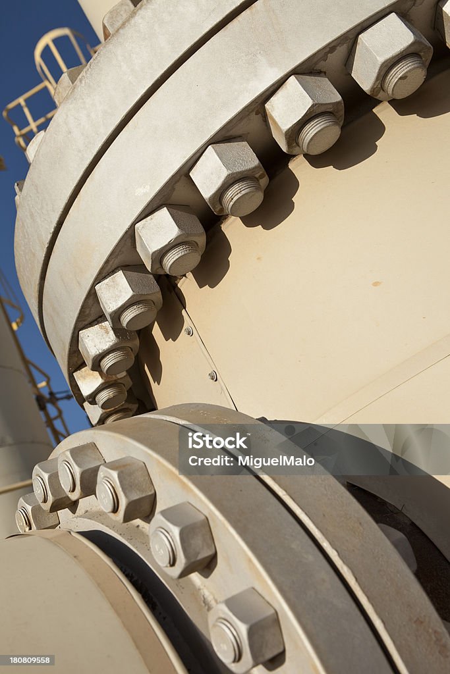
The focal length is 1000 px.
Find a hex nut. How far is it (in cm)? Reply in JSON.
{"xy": [390, 58], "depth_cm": 99.0}
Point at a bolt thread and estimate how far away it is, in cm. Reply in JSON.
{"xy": [403, 74], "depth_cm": 100.0}
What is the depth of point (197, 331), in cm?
118.5
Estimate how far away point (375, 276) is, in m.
1.025
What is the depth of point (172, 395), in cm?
126.6
